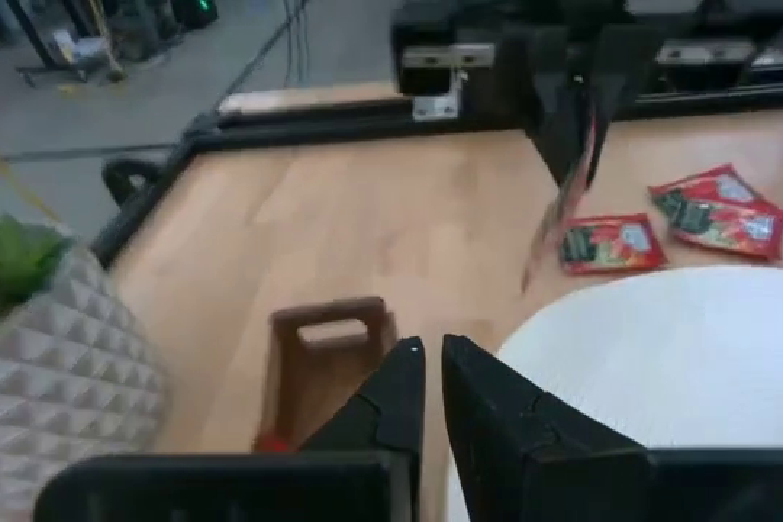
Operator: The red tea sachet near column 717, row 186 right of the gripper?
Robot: yes
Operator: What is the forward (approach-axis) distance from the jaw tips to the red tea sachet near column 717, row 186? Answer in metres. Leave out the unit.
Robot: 0.294
